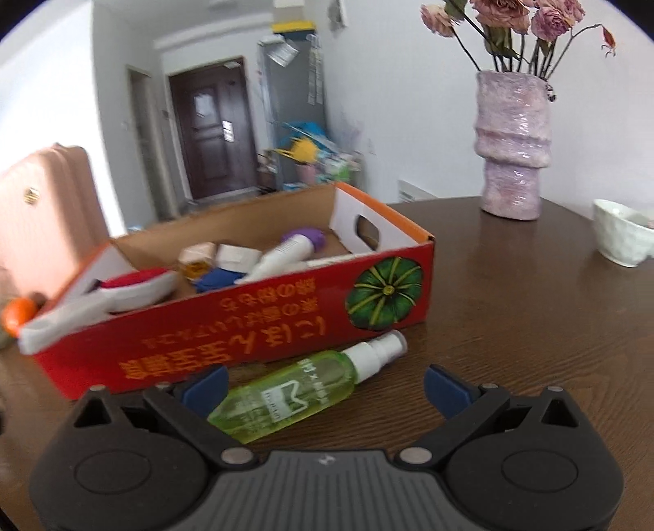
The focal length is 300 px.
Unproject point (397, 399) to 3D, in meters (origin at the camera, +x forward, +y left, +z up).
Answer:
(0.177, -0.042, -0.064)

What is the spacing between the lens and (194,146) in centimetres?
379.7

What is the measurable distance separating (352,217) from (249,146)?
4.38 meters

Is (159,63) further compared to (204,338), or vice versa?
(159,63)

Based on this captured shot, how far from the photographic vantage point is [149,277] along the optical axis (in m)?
0.26

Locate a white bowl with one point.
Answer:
(623,233)

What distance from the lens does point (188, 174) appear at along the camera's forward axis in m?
3.99

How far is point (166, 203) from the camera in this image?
3.33 metres

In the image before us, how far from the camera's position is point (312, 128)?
220.7 centimetres

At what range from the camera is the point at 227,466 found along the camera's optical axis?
5.2 centimetres

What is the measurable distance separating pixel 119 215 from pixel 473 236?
2759 millimetres

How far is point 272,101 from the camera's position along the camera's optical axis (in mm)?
2360

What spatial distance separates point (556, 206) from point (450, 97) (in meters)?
0.57

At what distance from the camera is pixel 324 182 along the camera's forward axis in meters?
2.02

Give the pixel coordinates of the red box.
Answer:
(245, 339)

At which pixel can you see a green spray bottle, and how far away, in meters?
(298, 392), 0.156 meters

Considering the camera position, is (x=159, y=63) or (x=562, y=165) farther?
(x=159, y=63)

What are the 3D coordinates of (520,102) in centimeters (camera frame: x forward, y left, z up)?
(30.7, -27.7, 28.0)

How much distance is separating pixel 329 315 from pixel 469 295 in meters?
0.14

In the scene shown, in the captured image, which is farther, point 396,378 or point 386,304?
point 386,304
